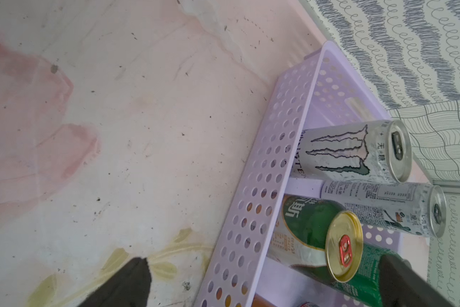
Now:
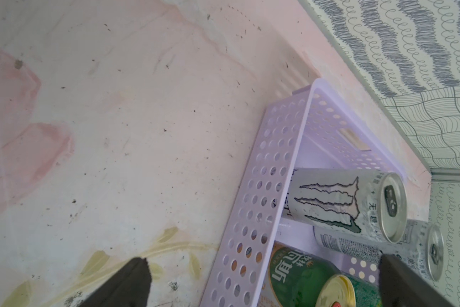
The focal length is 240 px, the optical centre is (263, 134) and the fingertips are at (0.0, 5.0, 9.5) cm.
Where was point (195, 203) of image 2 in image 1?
[209, 206]
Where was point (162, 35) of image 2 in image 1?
[183, 44]
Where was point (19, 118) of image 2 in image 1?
[53, 119]
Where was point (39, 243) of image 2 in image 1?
[65, 238]
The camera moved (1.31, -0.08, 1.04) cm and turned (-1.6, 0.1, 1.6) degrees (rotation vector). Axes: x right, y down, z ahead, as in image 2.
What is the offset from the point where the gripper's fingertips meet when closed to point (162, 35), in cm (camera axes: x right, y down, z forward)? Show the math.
Same point in image 1: (183, 44)
Lens distortion: small
With the camera's turn undone = (183, 44) rotated by (1.6, -0.1, -1.6) degrees = (179, 39)
Parallax in x = 179 - 162 = 17 px
Pixels from centre = 179 - 263 = -84 px
Depth = (focal length * move right - pixels from centre * move ahead) / parallax = (240 * 1.31 - (-84) * 1.04) / 17 = (314.4 - (-87.36)) / 17 = 401.76 / 17 = 23.6 cm
Right of the camera ≈ -9.9 cm
Down from the camera ≈ -9.1 cm
From the fingertips = (right, down, depth) - fingertips = (-9.9, -9.1, 23.6) - (0.0, 5.0, 9.5) = (-9.9, -14.1, 14.1) cm
Between the fingers? no
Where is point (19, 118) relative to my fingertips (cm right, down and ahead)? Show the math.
Same point in image 1: (53, 119)
Lens distortion: small
With the camera's turn undone = (53, 119) rotated by (1.6, -0.1, -1.6) degrees = (51, 118)
Parallax in x = 51 - 19 = 32 px
Pixels from centre = 51 - 263 = -212 px
Depth = (focal length * move right - pixels from centre * move ahead) / parallax = (240 * 1.31 - (-212) * 1.04) / 32 = (314.4 - (-220.48)) / 32 = 534.88 / 32 = 16.7 cm
Right of the camera = (x - centre x) * depth / focal length = (19 - 263) * 16.7 / 240 = -17.0 cm
Down from the camera = (y - centre y) * depth / focal length = (118 - 134) * 16.7 / 240 = -1.1 cm
From the fingertips = (right, down, depth) - fingertips = (-17.0, -1.1, 16.7) - (0.0, 5.0, 9.5) = (-17.0, -6.1, 7.2) cm
Between the fingers? no
